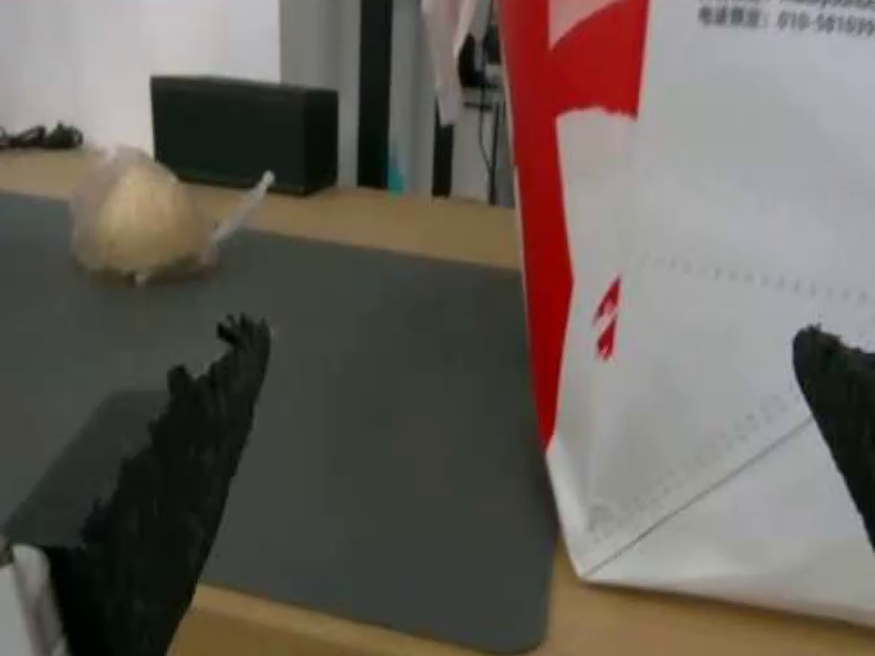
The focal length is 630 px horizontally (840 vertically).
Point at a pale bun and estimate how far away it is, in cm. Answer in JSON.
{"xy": [139, 216], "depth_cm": 46.5}
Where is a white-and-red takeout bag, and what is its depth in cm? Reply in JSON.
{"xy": [798, 216], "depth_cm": 19.7}
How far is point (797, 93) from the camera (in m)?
0.19
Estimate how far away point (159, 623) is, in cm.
8.8
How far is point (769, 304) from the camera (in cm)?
20.3
